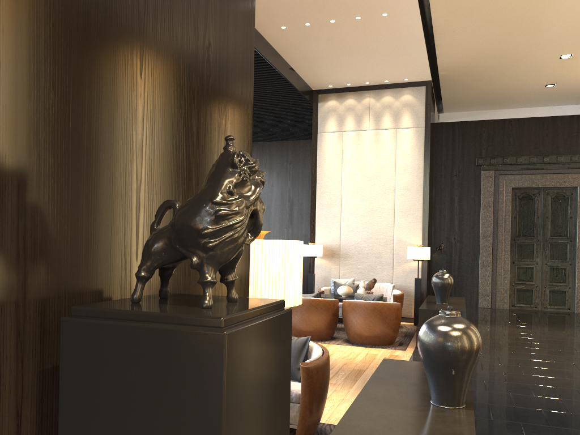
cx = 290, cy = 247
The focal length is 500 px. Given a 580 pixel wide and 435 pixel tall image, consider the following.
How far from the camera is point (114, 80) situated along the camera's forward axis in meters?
0.82

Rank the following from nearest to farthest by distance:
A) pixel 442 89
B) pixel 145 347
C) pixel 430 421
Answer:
pixel 145 347 < pixel 430 421 < pixel 442 89

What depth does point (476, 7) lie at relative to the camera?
21.0 ft

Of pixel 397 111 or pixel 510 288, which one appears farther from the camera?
pixel 510 288

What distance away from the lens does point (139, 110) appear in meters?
0.89

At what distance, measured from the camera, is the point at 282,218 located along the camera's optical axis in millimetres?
12681

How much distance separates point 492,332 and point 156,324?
8.03m

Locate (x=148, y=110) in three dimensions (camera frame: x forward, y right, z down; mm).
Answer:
(911, -257, -249)

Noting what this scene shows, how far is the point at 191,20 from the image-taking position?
105 cm

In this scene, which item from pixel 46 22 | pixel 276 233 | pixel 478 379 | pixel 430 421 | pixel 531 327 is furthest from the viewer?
pixel 276 233

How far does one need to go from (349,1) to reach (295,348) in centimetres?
434

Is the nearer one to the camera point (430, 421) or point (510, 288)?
point (430, 421)

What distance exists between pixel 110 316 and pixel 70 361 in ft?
0.26

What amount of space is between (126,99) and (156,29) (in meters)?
0.18

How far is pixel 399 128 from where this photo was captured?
346 inches

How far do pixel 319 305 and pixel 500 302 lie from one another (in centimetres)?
607

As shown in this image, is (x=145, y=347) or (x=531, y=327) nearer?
(x=145, y=347)

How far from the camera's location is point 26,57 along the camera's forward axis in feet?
2.15

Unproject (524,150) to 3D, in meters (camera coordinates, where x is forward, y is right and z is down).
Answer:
(10.89, 5.09, -2.09)

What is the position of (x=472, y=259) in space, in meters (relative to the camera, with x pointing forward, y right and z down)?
(11.22, 4.08, 0.28)

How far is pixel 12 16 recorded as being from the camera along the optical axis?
63 centimetres

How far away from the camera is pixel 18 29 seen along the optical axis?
644mm

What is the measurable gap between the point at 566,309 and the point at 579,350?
474 cm
